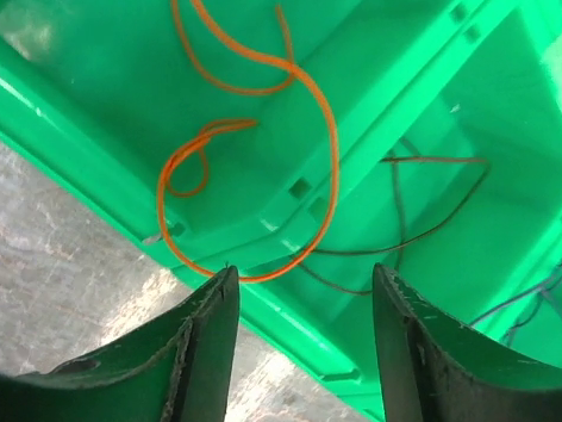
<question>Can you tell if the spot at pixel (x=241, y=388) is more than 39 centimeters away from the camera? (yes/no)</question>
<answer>no</answer>
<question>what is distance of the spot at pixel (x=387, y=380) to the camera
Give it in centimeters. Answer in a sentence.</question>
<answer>It's 11.8 centimeters away.</answer>
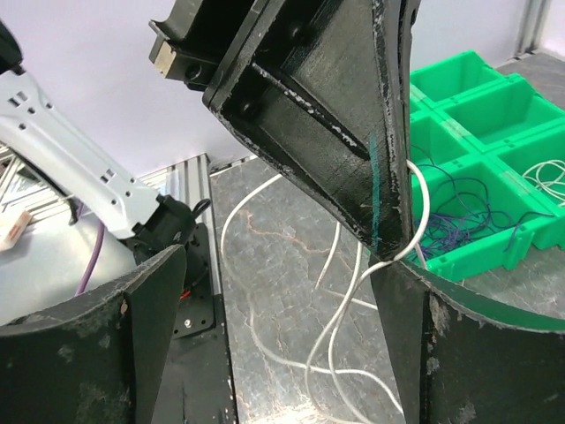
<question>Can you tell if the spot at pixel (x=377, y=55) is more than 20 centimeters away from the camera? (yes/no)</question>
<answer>no</answer>
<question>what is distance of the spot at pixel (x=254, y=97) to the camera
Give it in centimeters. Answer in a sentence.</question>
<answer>It's 12.0 centimeters away.</answer>
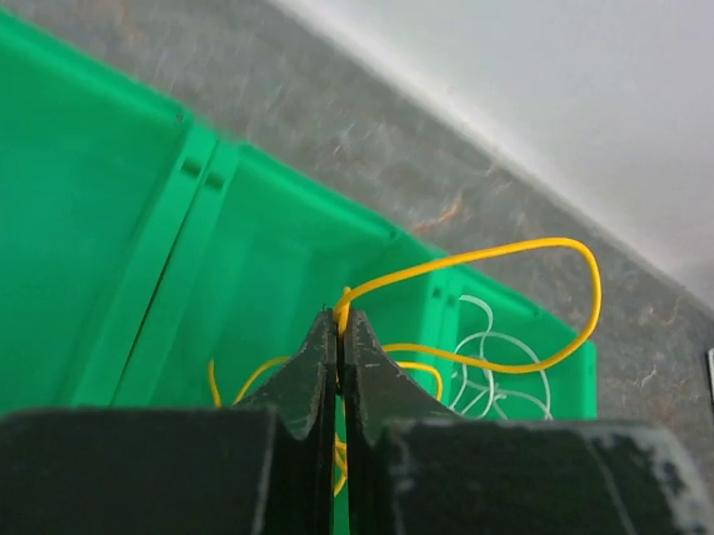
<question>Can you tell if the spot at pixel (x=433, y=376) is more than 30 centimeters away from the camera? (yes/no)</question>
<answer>no</answer>
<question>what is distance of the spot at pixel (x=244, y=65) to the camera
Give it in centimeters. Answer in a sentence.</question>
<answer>It's 29.7 centimeters away.</answer>
